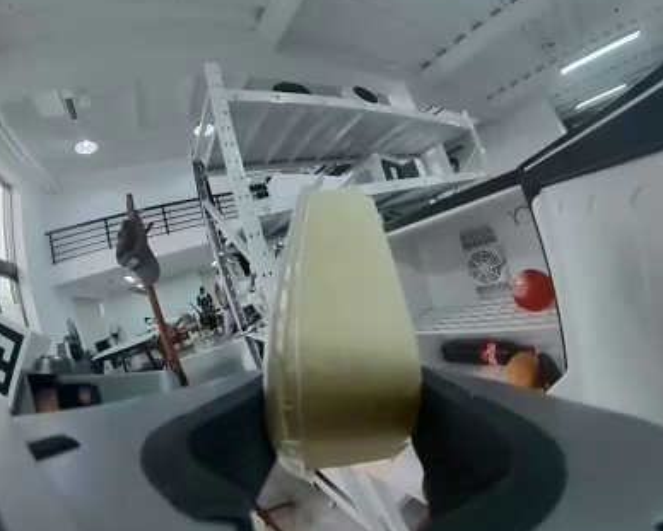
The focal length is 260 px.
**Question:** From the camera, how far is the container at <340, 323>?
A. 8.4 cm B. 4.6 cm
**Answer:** A

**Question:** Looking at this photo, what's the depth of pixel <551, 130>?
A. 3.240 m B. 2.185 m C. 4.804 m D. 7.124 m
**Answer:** A

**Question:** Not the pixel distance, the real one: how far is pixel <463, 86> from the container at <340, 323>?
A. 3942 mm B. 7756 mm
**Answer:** A

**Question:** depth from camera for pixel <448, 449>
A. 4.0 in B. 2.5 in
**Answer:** B

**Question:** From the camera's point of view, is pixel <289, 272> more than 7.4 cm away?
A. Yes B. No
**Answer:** A

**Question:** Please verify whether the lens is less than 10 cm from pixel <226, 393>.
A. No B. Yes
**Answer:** B

